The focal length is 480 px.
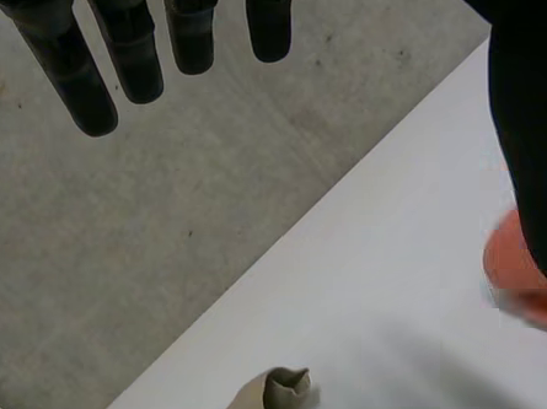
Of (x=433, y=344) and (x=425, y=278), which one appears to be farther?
(x=425, y=278)

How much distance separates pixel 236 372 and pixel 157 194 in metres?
0.30

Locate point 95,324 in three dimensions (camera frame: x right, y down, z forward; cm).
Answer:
(-25.7, 17.4, 68.9)

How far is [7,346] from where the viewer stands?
0.67 metres

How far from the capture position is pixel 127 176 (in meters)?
0.68

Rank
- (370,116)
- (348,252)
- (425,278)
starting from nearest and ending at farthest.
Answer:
(425,278), (348,252), (370,116)

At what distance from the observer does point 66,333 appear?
0.68 m

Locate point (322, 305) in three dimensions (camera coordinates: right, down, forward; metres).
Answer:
(0.048, 0.099, 0.468)

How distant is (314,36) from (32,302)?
55.0cm

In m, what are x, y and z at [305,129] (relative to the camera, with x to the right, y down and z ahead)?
(0.048, -0.111, 0.730)

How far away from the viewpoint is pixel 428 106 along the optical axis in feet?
2.38

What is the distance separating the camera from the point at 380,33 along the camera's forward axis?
739 millimetres

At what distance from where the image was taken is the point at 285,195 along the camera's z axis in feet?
2.41

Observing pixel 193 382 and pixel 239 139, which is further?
pixel 239 139

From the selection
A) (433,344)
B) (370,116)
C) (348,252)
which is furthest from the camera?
(370,116)

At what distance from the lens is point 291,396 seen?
338mm

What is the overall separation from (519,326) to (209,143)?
506 millimetres

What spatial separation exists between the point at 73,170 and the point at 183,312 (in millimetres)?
256

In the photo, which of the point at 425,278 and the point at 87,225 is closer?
the point at 425,278

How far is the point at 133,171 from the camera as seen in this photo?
2.223 ft

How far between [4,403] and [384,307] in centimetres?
58.4

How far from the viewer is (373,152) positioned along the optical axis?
2.427ft

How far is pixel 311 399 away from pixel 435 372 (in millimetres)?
109
